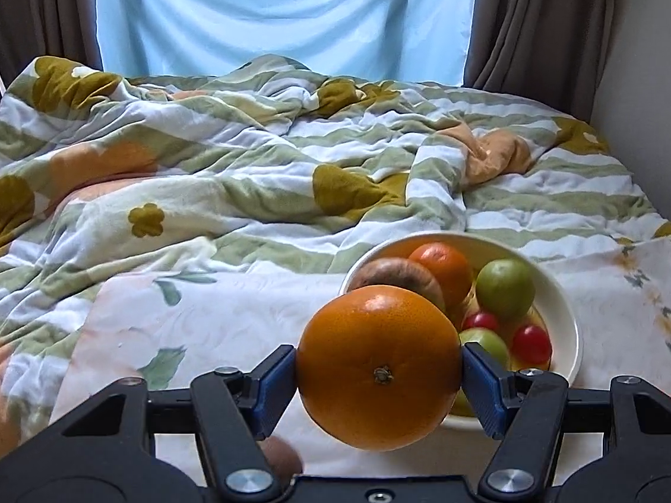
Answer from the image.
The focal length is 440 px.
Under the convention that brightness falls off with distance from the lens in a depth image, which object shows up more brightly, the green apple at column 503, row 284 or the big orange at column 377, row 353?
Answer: the big orange
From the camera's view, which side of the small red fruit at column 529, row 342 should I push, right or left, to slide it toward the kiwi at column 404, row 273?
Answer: right
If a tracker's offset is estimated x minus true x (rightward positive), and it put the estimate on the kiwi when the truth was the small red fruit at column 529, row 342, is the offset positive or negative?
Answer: negative
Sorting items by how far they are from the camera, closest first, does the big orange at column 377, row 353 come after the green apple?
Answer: no
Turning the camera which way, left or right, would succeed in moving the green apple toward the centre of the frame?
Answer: right
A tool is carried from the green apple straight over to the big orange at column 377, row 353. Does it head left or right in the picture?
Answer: left
